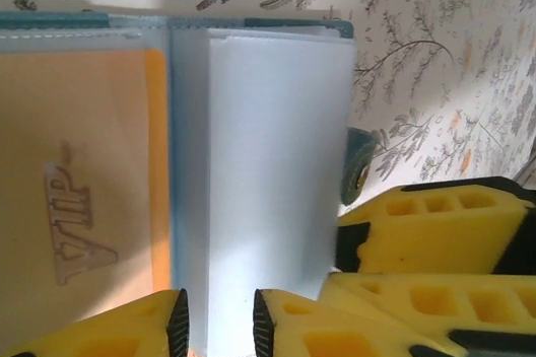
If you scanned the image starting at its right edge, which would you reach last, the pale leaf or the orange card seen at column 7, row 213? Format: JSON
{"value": "the orange card"}
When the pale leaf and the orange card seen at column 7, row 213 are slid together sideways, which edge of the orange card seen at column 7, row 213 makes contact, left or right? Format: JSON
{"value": "right"}
